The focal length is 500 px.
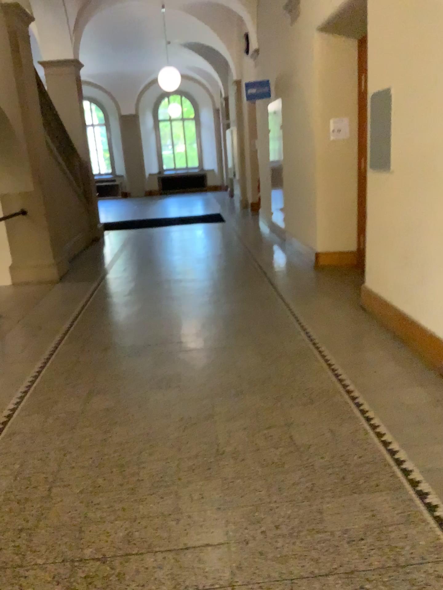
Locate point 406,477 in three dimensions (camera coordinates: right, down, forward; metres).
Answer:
(0.83, 0.84, 2.22)

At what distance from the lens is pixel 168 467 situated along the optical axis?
2398 millimetres

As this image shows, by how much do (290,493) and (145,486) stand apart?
66cm

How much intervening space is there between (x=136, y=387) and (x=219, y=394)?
1.89 feet

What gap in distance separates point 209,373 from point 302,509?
4.78 feet

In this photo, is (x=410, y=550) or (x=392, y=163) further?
(x=392, y=163)

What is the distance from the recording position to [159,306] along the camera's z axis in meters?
4.93

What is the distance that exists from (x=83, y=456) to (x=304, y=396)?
1.31 meters

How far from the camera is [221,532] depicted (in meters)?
1.97

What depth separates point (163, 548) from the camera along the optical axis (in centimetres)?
192

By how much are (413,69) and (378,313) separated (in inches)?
74.1

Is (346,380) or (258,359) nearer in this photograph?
(346,380)

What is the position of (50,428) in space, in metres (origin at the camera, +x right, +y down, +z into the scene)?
(-0.97, 0.80, 2.84)

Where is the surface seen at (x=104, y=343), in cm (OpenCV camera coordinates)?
(-96, 45, 409)

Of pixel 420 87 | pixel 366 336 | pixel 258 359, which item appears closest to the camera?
pixel 420 87

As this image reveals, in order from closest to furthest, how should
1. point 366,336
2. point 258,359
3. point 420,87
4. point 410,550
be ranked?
1. point 410,550
2. point 420,87
3. point 258,359
4. point 366,336

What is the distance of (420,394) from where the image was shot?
9.69ft

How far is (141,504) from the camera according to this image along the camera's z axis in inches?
85.1

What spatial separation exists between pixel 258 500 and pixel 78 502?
0.80m

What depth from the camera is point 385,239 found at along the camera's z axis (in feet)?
13.0

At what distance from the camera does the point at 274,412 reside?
2846mm

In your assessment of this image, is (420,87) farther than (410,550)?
Yes

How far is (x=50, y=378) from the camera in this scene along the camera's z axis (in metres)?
3.52
